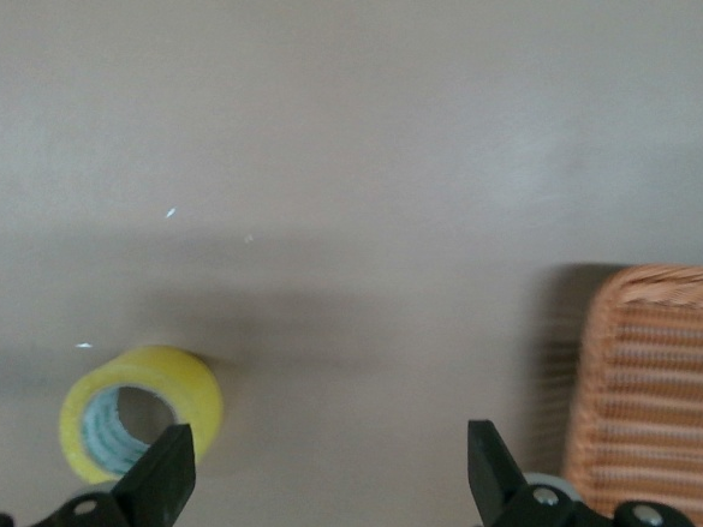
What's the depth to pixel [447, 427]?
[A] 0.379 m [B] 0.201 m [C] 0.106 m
[A]
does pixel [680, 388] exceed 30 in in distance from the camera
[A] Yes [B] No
[B]
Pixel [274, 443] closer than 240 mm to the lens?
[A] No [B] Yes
[A]
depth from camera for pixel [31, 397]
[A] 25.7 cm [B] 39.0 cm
[B]
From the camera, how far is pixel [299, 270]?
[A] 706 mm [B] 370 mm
[B]
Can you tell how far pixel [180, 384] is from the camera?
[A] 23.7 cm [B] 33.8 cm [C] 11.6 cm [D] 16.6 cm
[B]
